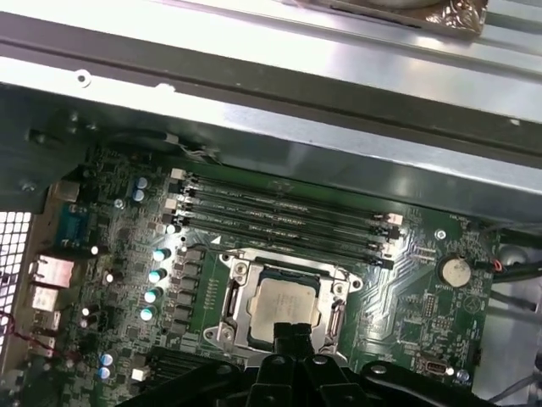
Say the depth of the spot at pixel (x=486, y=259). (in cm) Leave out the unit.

23.8

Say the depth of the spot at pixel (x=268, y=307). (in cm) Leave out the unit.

22.9

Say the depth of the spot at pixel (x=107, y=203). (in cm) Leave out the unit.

23.8

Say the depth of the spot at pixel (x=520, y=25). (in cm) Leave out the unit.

26.7

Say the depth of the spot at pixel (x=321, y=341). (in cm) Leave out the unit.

22.9

